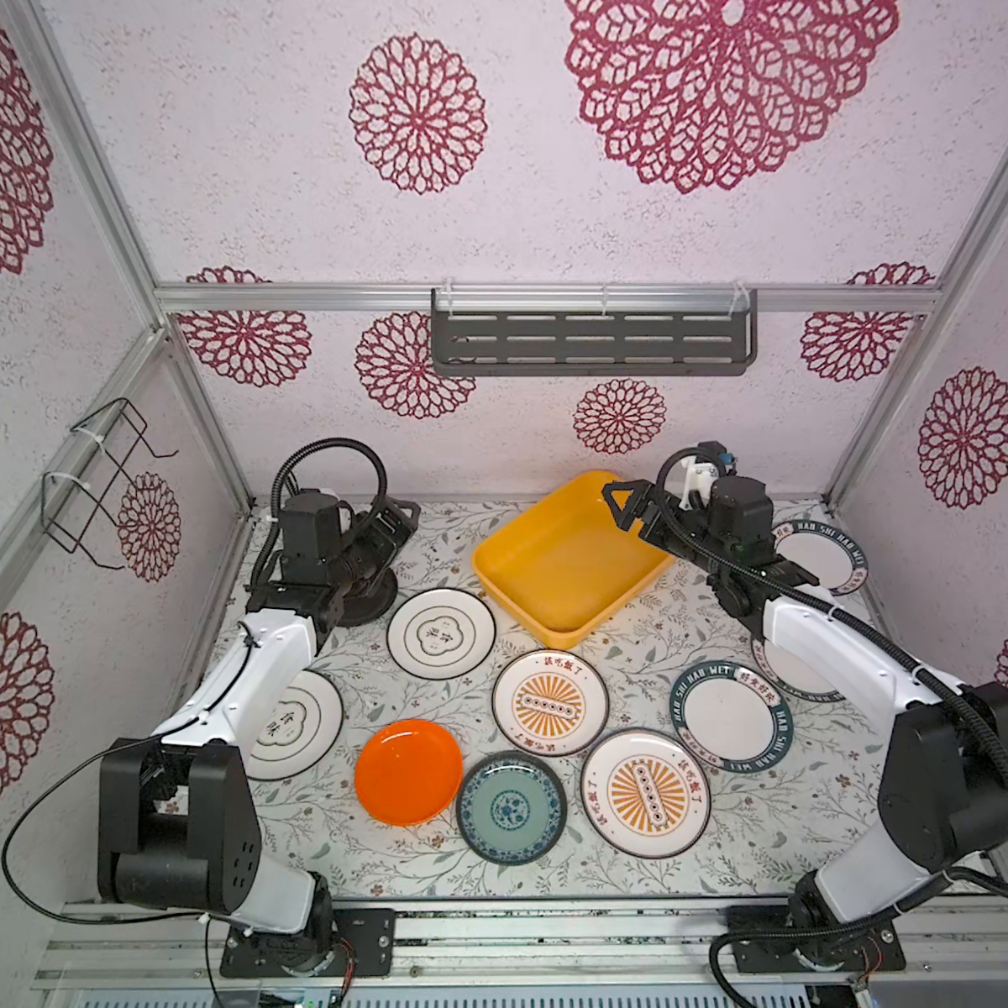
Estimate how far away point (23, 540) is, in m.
0.68
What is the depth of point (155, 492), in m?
0.99
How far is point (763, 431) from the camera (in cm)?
117.8
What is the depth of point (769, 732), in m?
0.93
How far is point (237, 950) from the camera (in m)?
0.75
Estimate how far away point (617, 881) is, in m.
0.81
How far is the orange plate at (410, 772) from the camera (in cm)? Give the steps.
Endpoints: (372, 734), (449, 811)
Real size ≈ 15.8 cm
Size in pixels = √((449 - 372)² + (811 - 734)²) = 109 px
Focal length ≈ 630 px
Distance = focal length · real size / size in pixels = 630 · 15.8 / 109 = 91.3 cm
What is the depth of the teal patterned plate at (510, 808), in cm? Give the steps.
Endpoints: (471, 848), (550, 769)
Real size ≈ 14.8 cm
Size in pixels = √((550 - 471)² + (848 - 769)²) = 112 px
Distance = focal length · real size / size in pixels = 630 · 14.8 / 112 = 83.2 cm
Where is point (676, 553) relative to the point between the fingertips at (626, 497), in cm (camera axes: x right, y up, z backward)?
4.6, -7.7, 9.0
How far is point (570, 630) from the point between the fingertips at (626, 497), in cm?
23.1
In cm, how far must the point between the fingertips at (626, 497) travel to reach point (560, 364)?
25.1
